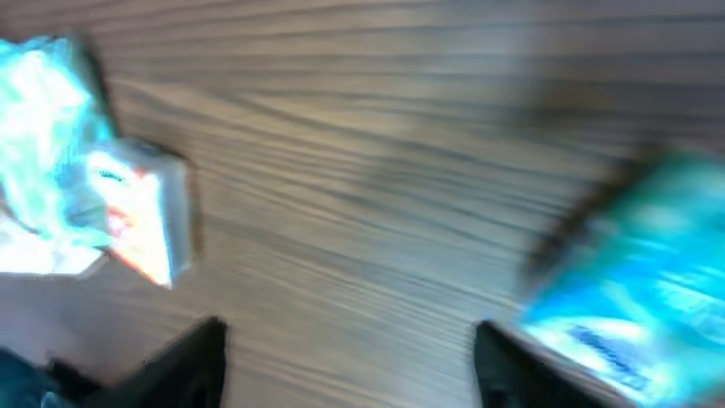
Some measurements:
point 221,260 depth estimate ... 23 cm
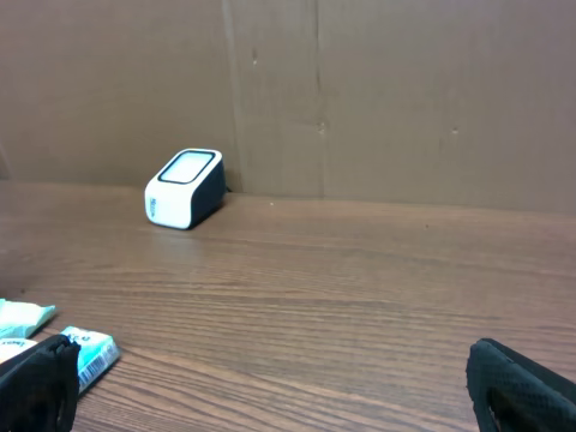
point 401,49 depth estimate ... 53 cm
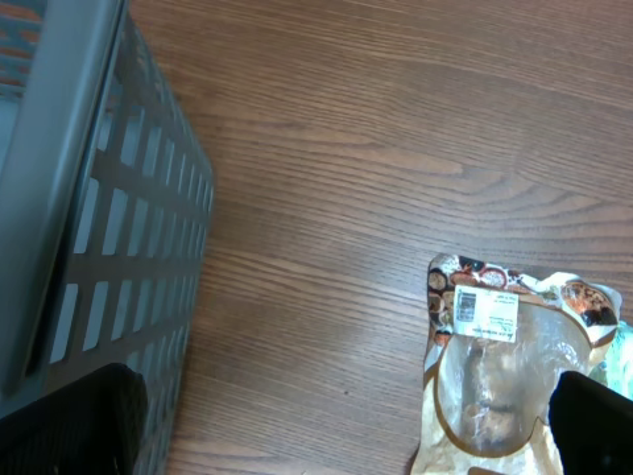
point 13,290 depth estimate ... 10 cm
